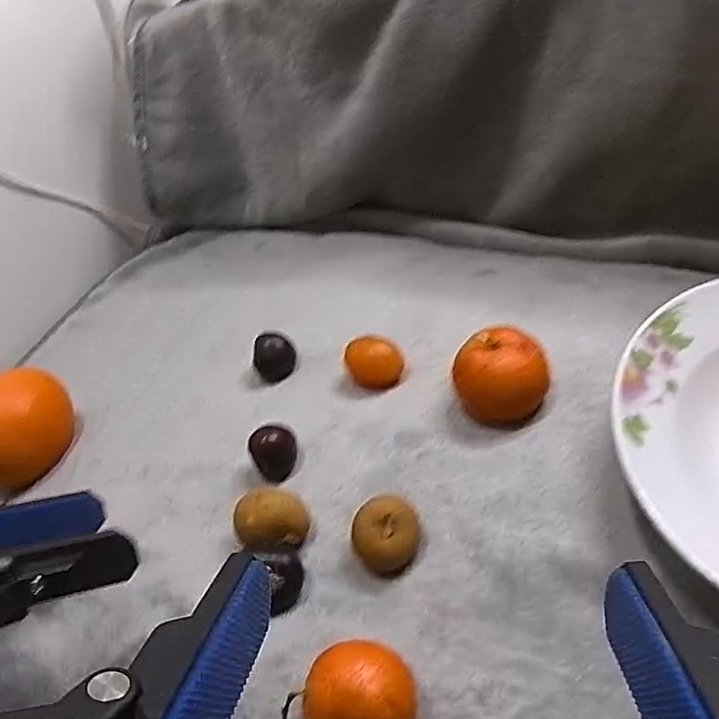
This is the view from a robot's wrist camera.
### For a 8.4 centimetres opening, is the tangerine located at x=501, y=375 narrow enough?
yes

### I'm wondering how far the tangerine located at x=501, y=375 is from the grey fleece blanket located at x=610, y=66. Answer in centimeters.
17.1 centimetres

